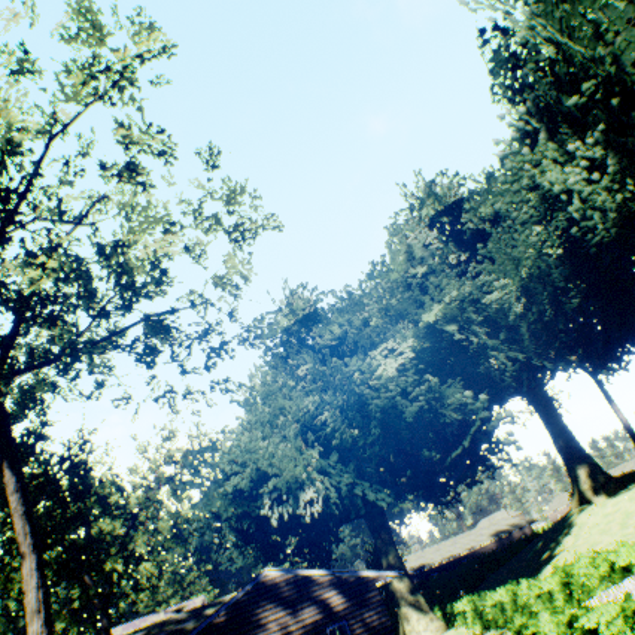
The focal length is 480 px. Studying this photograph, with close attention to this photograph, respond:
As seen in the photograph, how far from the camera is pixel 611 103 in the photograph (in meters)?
13.7

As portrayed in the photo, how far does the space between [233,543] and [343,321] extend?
1920 cm

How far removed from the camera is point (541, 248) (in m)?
28.8

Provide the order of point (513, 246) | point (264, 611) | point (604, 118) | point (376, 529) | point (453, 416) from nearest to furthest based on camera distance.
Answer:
1. point (604, 118)
2. point (264, 611)
3. point (453, 416)
4. point (376, 529)
5. point (513, 246)

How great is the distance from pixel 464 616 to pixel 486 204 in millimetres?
29844

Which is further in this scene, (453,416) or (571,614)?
(453,416)

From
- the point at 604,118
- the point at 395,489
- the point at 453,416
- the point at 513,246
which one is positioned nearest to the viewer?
the point at 604,118

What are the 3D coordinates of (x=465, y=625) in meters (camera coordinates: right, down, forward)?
(9.23, 19.08, 28.35)

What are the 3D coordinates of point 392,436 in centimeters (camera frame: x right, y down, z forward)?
(495, 775, 3046)

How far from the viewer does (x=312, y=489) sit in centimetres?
2888

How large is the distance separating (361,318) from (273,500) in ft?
50.1

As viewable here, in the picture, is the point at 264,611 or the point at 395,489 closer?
the point at 264,611

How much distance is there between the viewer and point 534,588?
2232cm

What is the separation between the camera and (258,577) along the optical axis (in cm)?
2097

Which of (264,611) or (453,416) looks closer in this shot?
(264,611)

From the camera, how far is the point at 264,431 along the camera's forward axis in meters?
31.9

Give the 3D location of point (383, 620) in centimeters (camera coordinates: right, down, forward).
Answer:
(317, 1434, 2172)

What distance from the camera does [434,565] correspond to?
191ft

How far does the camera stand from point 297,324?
35211mm

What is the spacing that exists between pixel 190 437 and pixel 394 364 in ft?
79.0

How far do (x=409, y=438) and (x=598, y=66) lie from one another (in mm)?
30415

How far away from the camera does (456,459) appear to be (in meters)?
31.7

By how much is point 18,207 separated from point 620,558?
23.5 metres
